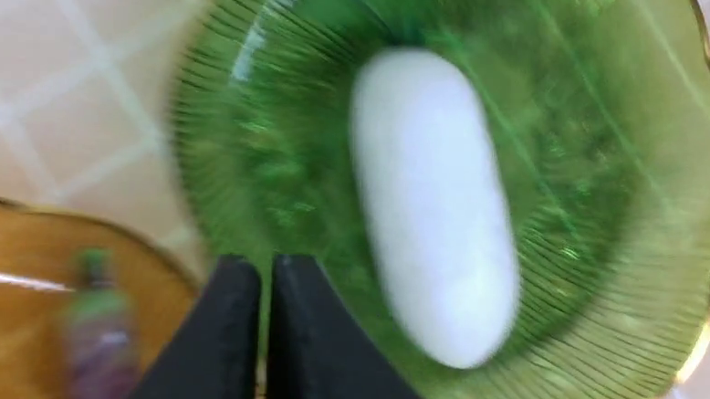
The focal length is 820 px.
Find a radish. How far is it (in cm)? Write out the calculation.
Position in the image: (436, 202)
Edges: (399, 49), (472, 367)
Size in the image = sqrt((472 - 399)**2 + (367 - 49)**2) = 326 px
True size ~ 12.0 cm
Distance from the camera = focal length * true size / size in the image = 820 * 12.0 / 326 = 30.2 cm
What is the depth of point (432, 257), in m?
0.290
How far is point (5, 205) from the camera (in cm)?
29.7
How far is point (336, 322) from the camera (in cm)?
9.4
